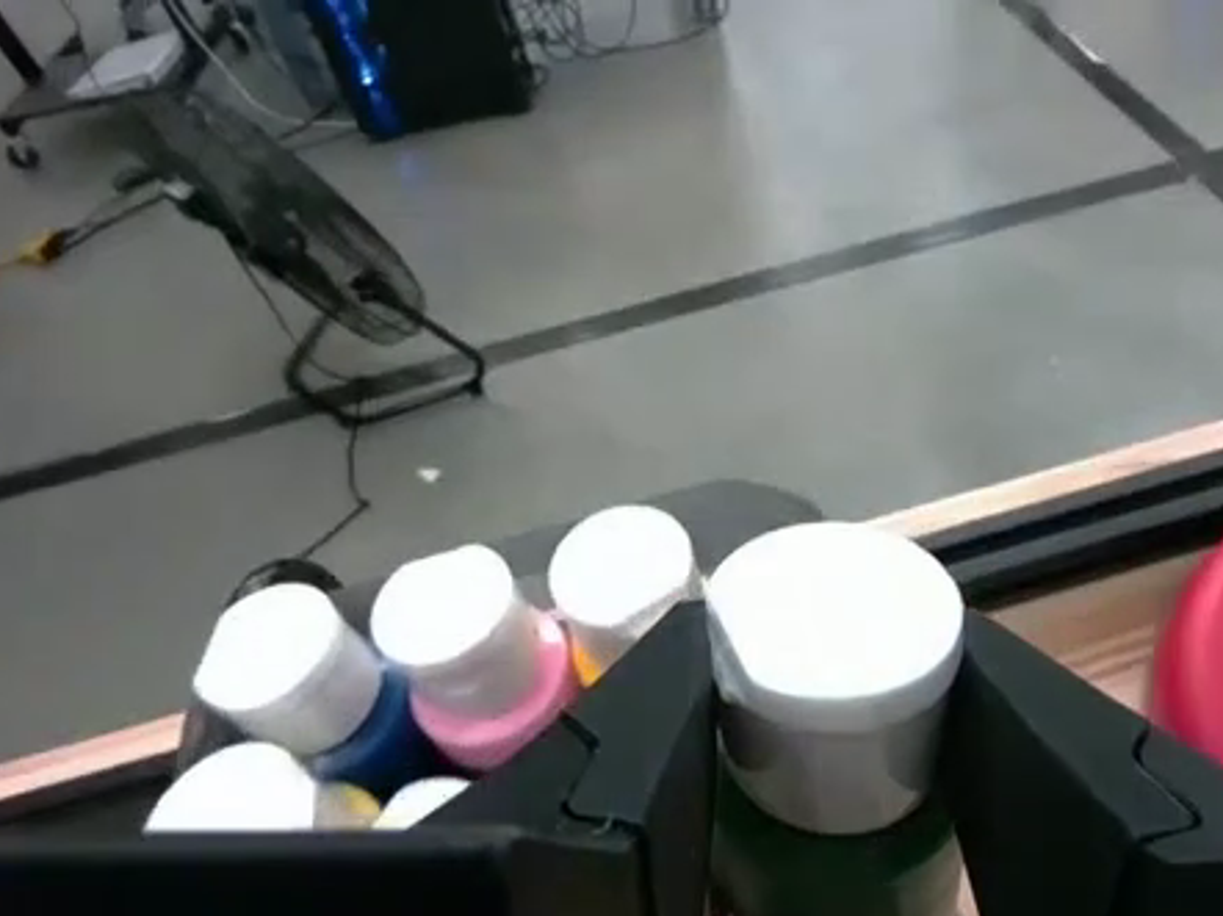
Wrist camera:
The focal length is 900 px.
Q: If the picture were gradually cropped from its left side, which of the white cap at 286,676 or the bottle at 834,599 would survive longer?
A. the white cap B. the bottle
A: B.
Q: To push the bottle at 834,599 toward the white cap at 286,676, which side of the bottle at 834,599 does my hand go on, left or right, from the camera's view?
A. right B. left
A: A.
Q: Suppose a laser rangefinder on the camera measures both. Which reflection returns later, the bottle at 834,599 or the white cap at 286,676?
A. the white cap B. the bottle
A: A.
